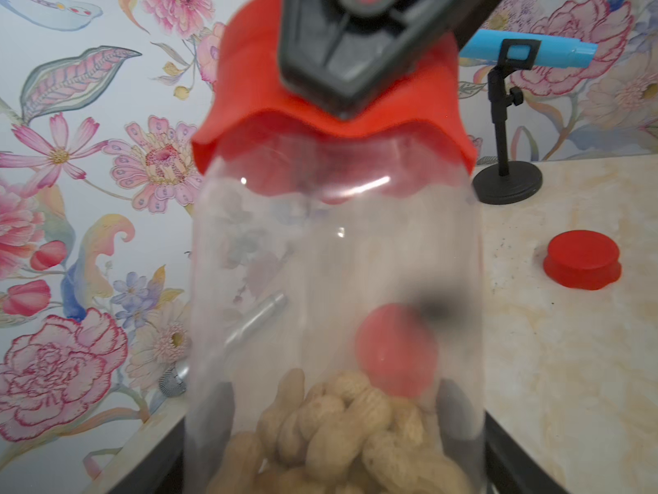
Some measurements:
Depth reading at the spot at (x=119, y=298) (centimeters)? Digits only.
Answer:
42.6
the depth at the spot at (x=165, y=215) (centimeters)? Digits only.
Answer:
45.6
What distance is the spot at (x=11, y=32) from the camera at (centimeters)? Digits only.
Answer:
32.7
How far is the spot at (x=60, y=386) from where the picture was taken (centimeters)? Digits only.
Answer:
39.2
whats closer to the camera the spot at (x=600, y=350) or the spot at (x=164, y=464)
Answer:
spot at (x=164, y=464)
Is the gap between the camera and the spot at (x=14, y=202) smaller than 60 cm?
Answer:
yes
